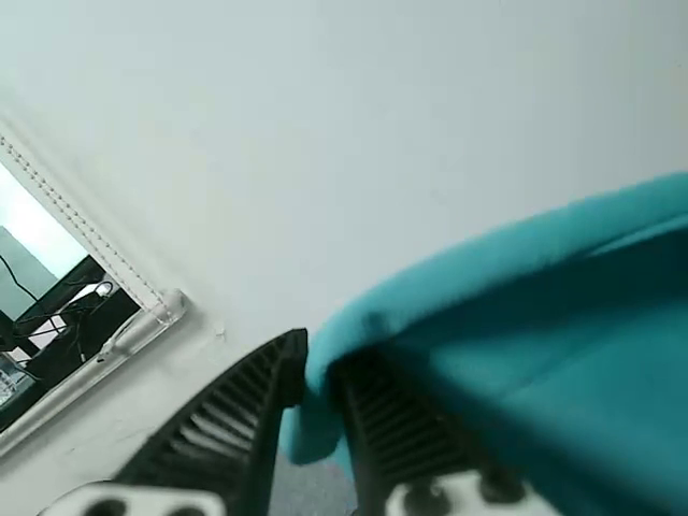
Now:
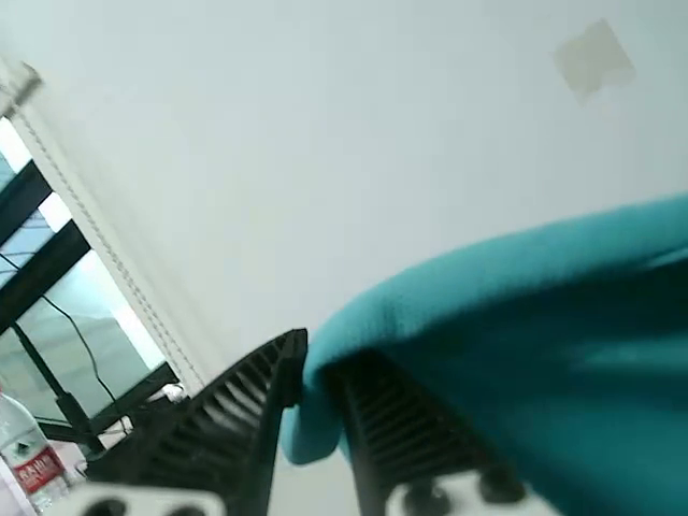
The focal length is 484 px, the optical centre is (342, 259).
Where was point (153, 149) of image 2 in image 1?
[37, 33]
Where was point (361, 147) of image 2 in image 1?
[270, 26]
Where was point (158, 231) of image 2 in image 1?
[58, 125]
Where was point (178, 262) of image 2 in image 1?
[87, 157]
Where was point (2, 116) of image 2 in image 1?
out of view
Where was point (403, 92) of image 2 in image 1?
out of view
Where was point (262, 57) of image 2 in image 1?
out of view
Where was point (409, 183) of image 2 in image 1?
[320, 64]
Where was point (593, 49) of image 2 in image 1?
out of view
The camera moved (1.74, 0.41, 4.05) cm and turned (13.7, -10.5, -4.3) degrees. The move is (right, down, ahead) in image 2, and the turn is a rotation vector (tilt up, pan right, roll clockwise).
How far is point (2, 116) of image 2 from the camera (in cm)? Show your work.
Match in image 1: out of view, so can't triangulate
Depth ≈ 67.0 cm
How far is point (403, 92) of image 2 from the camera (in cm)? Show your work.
Match in image 1: out of view, so can't triangulate
Depth ≈ 55.6 cm
